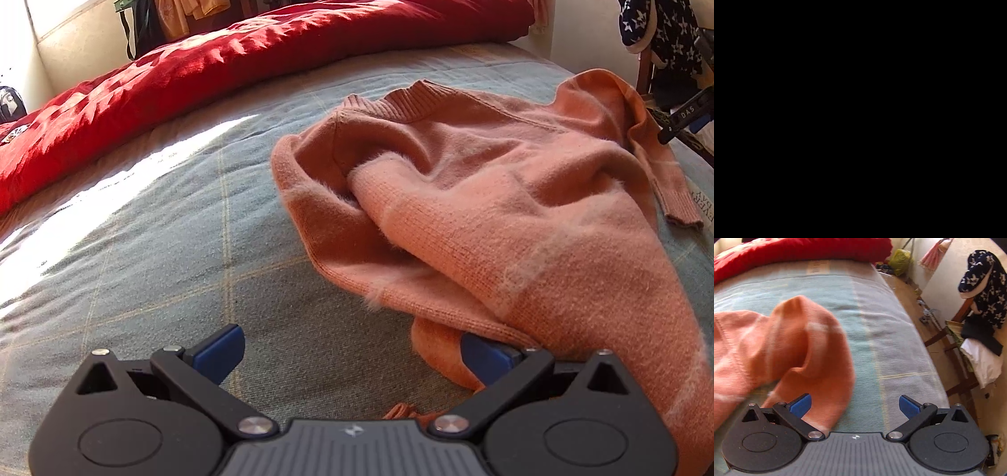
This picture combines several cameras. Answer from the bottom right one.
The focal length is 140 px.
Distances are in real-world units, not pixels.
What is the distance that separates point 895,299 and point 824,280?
0.771ft

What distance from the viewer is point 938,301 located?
110.6cm

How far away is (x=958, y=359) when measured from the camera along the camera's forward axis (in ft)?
3.301

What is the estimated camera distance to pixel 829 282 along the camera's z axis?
1.098 feet

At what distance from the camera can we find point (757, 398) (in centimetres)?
16.3

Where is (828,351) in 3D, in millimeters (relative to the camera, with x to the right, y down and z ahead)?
(-35, -16, 170)

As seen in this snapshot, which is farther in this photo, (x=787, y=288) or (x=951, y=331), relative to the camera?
(x=951, y=331)

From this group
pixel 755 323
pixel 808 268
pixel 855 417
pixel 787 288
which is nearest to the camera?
pixel 855 417

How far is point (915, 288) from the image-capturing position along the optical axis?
148.7 cm

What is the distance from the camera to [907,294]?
4.623 feet

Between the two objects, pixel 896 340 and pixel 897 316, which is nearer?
pixel 896 340

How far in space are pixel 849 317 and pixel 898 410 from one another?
206 mm

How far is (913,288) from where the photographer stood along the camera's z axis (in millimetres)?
1531

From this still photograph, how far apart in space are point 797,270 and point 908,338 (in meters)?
0.411

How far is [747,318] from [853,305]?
0.813 feet

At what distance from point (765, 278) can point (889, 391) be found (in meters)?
0.489

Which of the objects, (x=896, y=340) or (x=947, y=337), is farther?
(x=947, y=337)

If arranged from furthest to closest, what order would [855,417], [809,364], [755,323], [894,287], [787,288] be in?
[894,287], [787,288], [755,323], [855,417], [809,364]

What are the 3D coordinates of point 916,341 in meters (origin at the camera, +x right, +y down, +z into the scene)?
(0.156, -0.058, 0.324)

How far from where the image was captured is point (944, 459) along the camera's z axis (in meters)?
0.035

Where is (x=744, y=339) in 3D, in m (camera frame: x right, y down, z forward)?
(-0.205, -0.044, 0.185)

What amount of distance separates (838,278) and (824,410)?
1.228ft

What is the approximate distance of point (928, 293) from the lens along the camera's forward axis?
121.6 cm
